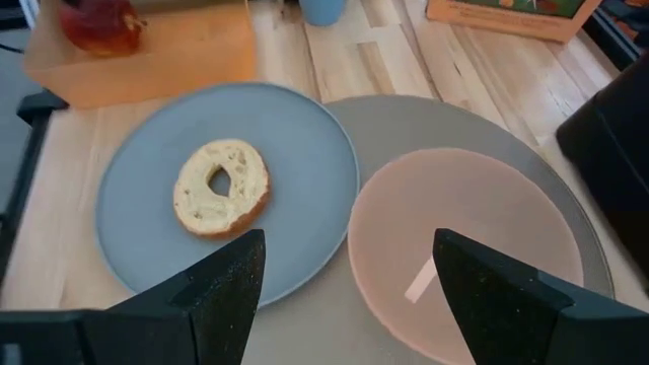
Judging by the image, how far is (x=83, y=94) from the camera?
0.388m

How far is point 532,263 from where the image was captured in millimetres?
265

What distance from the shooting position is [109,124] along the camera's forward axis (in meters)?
0.400

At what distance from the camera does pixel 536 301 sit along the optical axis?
63mm

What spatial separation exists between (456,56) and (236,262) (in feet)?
1.516

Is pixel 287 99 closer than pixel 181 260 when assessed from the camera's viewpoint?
No

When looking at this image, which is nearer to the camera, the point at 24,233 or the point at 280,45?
the point at 24,233

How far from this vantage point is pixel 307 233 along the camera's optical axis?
12.55 inches

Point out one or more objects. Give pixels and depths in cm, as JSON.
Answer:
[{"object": "apple", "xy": [99, 24], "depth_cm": 38.6}, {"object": "pale strip", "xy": [419, 281], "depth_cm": 29.8}]

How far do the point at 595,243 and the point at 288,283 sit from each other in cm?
29.8

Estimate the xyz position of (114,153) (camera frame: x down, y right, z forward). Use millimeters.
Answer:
(-37, -243, 379)

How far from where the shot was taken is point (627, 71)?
295 mm

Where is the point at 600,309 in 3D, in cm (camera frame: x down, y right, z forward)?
(2.2, 4.9, 5.8)

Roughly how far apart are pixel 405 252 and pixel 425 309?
0.171ft

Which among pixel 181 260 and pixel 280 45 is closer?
pixel 181 260

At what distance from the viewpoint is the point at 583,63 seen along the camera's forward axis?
0.435 metres

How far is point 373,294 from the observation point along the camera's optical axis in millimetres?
249

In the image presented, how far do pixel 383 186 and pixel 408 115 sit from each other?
0.489ft
